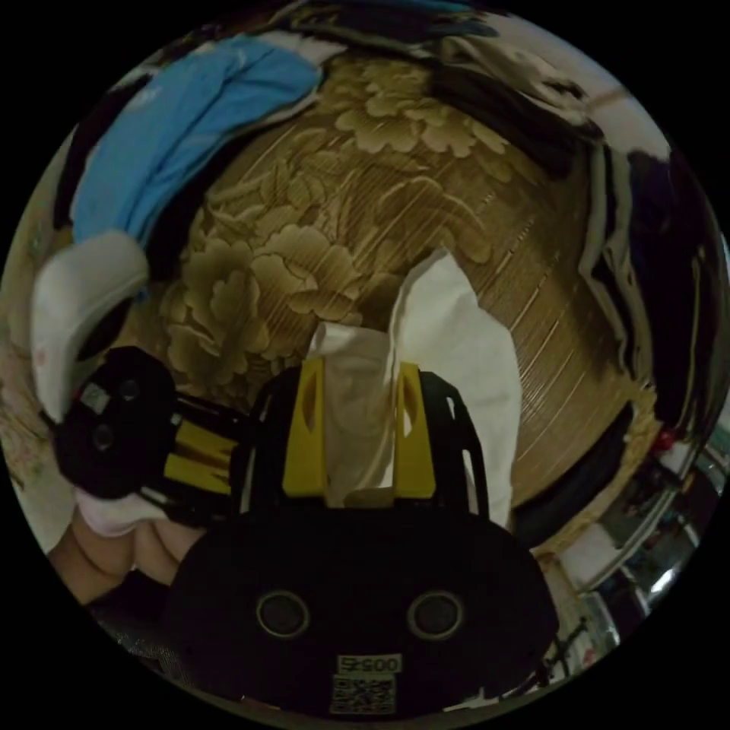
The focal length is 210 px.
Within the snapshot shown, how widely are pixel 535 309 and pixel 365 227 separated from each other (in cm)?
21.4

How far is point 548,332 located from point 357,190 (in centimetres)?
27.6

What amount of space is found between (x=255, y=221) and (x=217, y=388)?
7.70 inches

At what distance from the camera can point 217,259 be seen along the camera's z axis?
18.6 centimetres

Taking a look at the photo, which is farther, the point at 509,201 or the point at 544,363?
the point at 544,363

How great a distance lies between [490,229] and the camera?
0.177m

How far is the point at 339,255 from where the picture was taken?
18.7cm

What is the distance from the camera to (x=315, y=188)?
0.168 metres

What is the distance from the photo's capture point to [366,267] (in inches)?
7.50

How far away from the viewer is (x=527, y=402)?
9.07 inches

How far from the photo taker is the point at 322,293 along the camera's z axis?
19.7 centimetres

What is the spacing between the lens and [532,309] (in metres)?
0.200

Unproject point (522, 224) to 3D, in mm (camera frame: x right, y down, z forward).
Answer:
(188, -169, 173)

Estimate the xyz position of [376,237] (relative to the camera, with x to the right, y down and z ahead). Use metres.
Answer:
(0.014, -0.126, 0.182)

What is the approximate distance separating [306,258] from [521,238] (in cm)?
24.1

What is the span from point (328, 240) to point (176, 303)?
0.662 feet

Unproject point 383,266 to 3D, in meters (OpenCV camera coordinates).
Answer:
(0.021, -0.098, 0.190)

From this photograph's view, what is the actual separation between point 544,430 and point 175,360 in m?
0.530

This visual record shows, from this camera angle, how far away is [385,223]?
179mm
